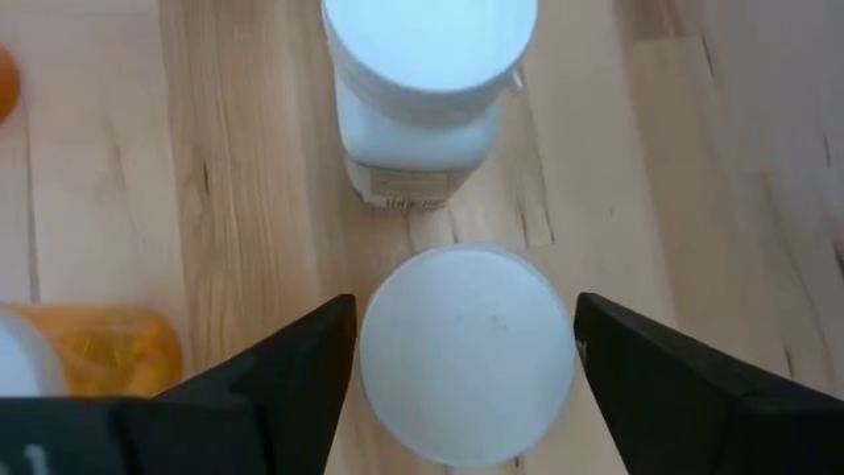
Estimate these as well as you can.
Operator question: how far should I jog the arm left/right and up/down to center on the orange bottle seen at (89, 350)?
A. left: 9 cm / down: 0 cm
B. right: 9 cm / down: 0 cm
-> A.
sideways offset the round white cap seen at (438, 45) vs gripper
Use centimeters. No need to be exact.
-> left: 1 cm
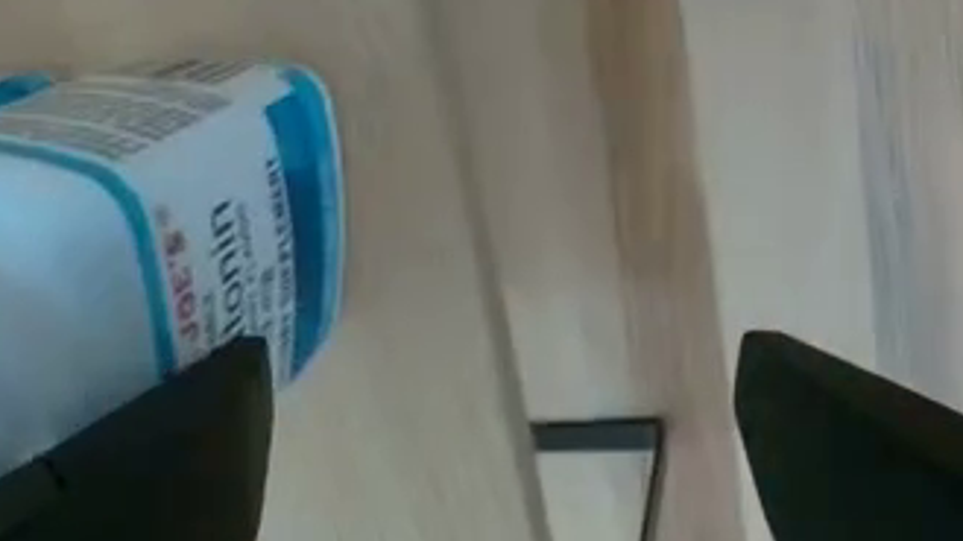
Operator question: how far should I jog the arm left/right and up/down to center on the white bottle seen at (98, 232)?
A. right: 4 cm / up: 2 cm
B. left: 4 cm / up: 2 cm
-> B.
